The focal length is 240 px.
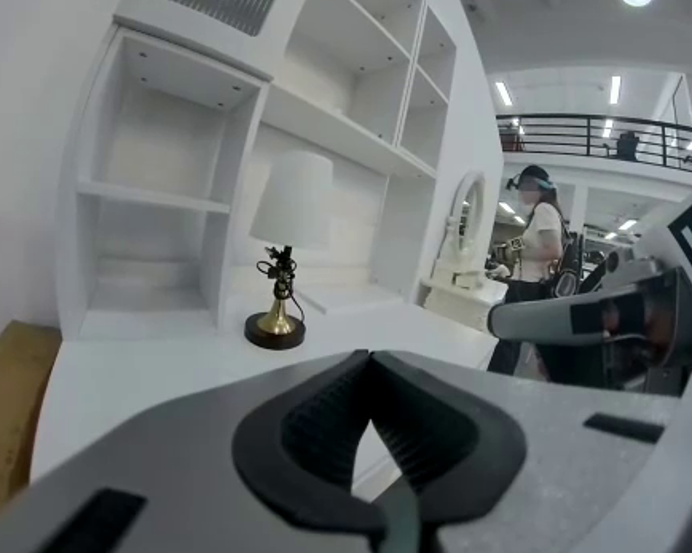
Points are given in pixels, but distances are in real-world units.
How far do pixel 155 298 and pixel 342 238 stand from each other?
2.109ft

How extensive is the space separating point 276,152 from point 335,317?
517mm

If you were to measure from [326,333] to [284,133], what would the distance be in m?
0.585

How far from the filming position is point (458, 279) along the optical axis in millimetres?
1439

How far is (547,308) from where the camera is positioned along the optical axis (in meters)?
0.137

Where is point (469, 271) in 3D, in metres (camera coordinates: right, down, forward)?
(0.813, -0.016, 1.468)

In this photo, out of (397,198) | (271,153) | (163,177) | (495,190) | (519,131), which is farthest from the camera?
(519,131)

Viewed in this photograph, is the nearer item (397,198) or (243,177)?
(243,177)

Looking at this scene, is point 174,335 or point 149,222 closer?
point 174,335

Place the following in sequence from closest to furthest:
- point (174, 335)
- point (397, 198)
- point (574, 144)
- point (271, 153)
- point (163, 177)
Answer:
point (174, 335) < point (163, 177) < point (271, 153) < point (397, 198) < point (574, 144)

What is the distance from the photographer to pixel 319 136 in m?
0.626

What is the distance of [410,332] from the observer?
26.71 inches

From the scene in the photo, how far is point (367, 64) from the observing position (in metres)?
0.616

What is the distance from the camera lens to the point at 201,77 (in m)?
0.321

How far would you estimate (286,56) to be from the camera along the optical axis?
1.732ft

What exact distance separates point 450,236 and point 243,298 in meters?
1.326

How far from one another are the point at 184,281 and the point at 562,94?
203.75 inches

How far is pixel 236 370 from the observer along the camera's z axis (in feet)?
1.282

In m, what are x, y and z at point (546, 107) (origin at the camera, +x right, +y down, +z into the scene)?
(3.306, -2.729, 2.570)

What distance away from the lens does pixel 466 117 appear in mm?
1284

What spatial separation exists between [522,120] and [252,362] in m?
4.904

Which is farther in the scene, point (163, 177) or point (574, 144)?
point (574, 144)

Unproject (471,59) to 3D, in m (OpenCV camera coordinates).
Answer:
(0.856, -1.505, 1.131)
